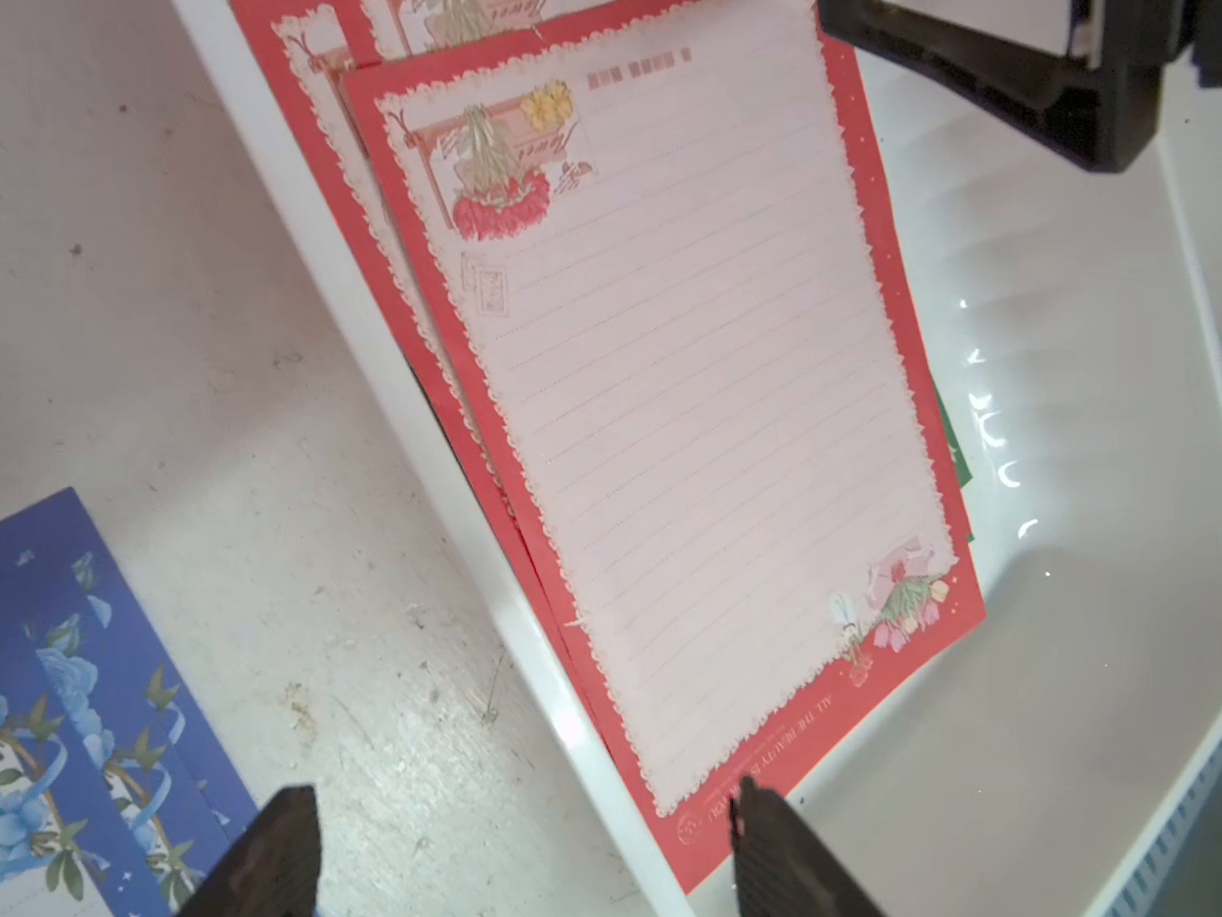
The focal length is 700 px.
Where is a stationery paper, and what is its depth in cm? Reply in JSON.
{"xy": [632, 174], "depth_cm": 21.9}
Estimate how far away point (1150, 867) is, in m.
0.342
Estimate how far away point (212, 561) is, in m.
0.179
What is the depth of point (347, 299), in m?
0.124
